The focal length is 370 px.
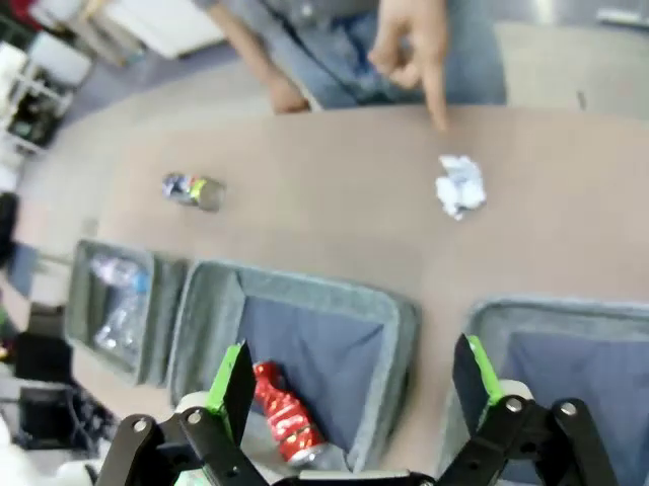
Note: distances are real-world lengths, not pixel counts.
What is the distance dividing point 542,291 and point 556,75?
1.356m

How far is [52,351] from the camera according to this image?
130.6cm

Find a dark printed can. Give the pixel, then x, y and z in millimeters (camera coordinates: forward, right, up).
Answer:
(194, 188), at (548, -211, 95)

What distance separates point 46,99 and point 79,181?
5.165 ft

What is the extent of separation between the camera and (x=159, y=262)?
0.515 meters

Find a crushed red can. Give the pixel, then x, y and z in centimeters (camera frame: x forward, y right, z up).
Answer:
(285, 415), at (38.7, -4.9, -18.7)

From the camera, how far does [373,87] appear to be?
0.511m

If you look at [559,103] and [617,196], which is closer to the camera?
[617,196]

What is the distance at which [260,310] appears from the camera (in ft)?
1.600

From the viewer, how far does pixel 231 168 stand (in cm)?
58.6

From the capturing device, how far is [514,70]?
1.289 m

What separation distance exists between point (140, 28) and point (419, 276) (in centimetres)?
244.0

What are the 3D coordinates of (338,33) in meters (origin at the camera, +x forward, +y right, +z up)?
(0.437, 0.013, 0.289)

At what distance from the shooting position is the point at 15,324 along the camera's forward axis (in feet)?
4.058

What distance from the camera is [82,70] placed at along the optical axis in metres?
3.009

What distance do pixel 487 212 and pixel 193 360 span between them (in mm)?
422

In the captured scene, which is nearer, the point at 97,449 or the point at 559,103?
the point at 559,103

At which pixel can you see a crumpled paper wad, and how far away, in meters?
[458, 184], 0.394 meters

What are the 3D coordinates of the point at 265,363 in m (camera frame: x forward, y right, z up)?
(0.427, -0.077, -0.138)

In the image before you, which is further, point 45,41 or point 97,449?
point 45,41
